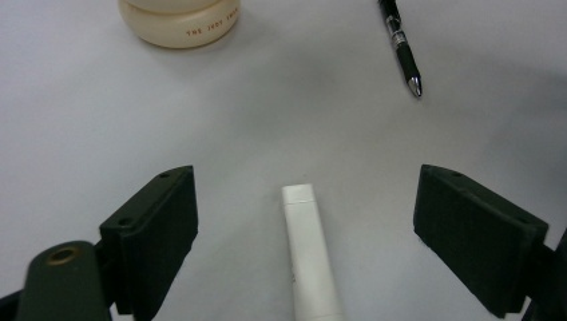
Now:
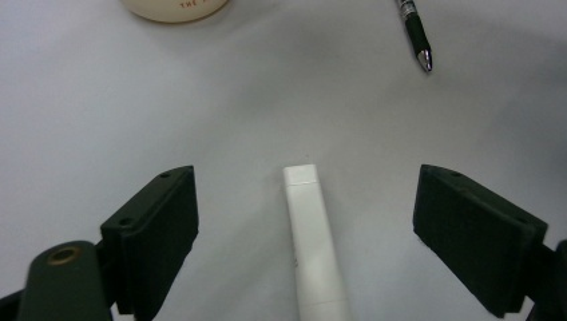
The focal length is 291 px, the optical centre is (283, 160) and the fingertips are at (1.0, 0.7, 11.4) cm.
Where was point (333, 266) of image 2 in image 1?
[329, 281]
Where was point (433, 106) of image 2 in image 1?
[424, 129]
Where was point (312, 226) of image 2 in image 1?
[309, 243]
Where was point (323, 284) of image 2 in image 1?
[320, 297]
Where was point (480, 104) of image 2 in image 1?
[469, 128]
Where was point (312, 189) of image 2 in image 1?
[309, 207]
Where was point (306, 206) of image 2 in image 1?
[304, 224]
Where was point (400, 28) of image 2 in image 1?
[392, 56]
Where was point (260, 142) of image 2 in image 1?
[259, 162]
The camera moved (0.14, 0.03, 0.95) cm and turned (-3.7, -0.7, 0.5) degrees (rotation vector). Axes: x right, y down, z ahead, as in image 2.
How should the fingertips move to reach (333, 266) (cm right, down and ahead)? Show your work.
Match in image 1: (329, 281)
Lens distortion: small
With the camera's turn undone = (329, 281) rotated by (3.7, 0.7, -0.5) degrees = (332, 259)
Shift in y = 259 - 266 = -7 px, too small to triangulate
Depth ~ 13.8 cm
Right of the camera = (x - centre x) * depth / focal length = (333 - 283) * 13.8 / 291 = 2.4 cm
Down from the camera = (y - centre y) * depth / focal length = (266 - 160) * 13.8 / 291 = 5.0 cm
Offset = (right, down, depth) - fingertips = (2.4, 5.0, 13.8) - (1.0, 0.7, 11.4) = (1.4, 4.3, 2.4) cm
Between the fingers? no
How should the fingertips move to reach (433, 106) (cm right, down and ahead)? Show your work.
Match in image 1: (424, 129)
Lens distortion: small
With the camera's turn undone = (424, 129) rotated by (3.7, 0.7, -0.5) degrees = (429, 108)
Shift in x = 429 - 433 = -4 px, too small to triangulate
Depth ~ 21.1 cm
Right of the camera = (x - centre x) * depth / focal length = (433 - 283) * 21.1 / 291 = 10.9 cm
Down from the camera = (y - centre y) * depth / focal length = (106 - 160) * 21.1 / 291 = -3.9 cm
Offset = (right, down, depth) - fingertips = (10.9, -3.9, 21.1) - (1.0, 0.7, 11.4) = (9.9, -4.6, 9.7) cm
Between the fingers? no
